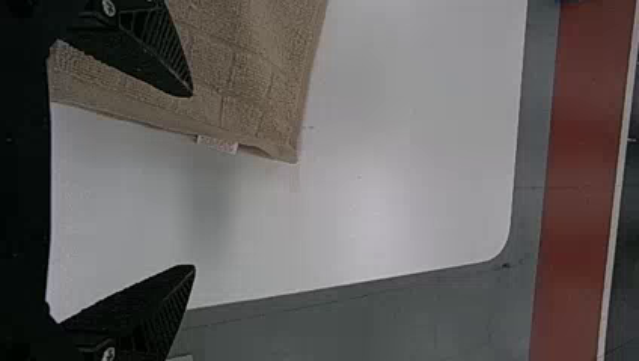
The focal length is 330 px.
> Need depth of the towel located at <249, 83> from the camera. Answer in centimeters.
22.9
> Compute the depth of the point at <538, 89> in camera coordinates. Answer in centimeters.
174.0
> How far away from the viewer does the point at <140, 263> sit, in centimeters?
21.7
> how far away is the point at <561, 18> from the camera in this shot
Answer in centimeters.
178.9
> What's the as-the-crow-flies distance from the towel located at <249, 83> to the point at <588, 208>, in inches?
102.0
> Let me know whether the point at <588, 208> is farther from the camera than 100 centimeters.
Yes.
